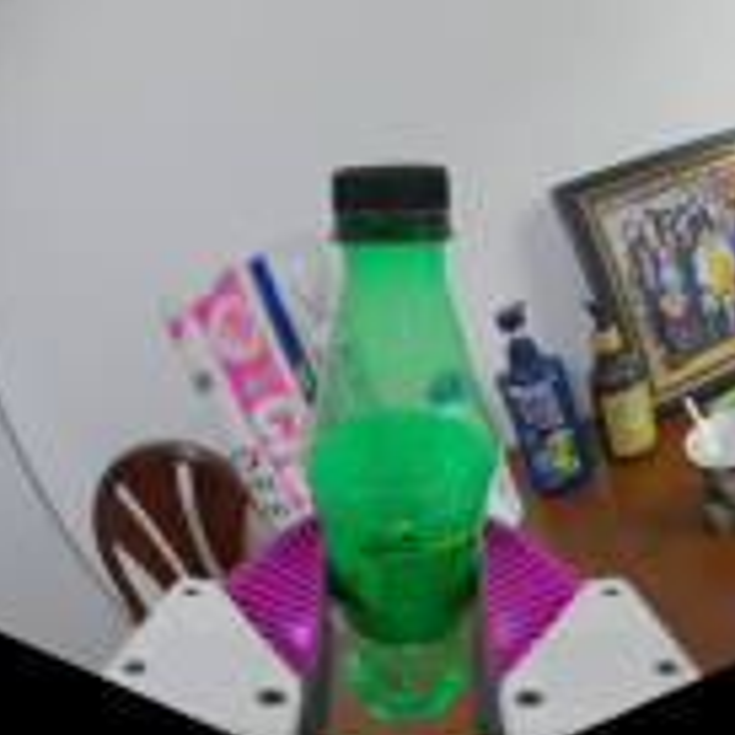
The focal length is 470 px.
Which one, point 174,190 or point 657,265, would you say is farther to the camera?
point 174,190

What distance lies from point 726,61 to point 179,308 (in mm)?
864

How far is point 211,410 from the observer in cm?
33.3

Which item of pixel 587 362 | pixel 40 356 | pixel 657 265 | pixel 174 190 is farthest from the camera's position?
pixel 40 356

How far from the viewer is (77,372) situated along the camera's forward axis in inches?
33.83

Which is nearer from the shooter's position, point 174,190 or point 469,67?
point 469,67

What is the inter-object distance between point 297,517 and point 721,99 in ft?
2.72

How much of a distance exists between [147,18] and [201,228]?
1.481ft

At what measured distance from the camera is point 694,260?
52.8 cm

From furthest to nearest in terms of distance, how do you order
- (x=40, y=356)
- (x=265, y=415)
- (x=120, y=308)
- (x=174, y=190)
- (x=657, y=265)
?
1. (x=40, y=356)
2. (x=120, y=308)
3. (x=174, y=190)
4. (x=657, y=265)
5. (x=265, y=415)

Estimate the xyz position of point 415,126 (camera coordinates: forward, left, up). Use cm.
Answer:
(60.7, -6.5, 34.4)

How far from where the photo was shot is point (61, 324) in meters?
0.83

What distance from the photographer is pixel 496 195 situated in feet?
2.02

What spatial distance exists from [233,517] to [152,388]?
30.5 centimetres

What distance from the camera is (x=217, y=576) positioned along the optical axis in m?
0.72

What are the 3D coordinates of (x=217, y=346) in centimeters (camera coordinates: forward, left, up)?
(32.0, 10.6, 1.4)

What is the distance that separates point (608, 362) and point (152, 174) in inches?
30.02

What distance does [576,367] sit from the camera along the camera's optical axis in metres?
0.66

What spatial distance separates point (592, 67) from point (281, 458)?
0.67 metres

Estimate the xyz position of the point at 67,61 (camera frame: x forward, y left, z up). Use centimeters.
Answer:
(66.7, 66.3, 62.6)

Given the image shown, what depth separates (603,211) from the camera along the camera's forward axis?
1.806 feet

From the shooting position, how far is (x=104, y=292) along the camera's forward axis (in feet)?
2.59

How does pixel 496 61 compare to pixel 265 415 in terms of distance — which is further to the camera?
pixel 496 61
